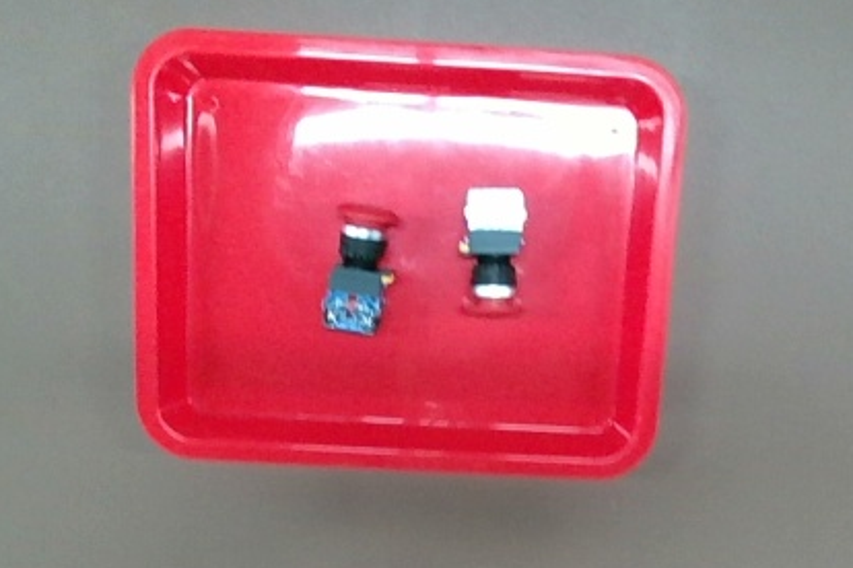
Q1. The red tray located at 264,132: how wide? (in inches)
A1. Looks like 12.9in.

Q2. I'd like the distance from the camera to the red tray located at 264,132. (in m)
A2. The depth is 0.503m.

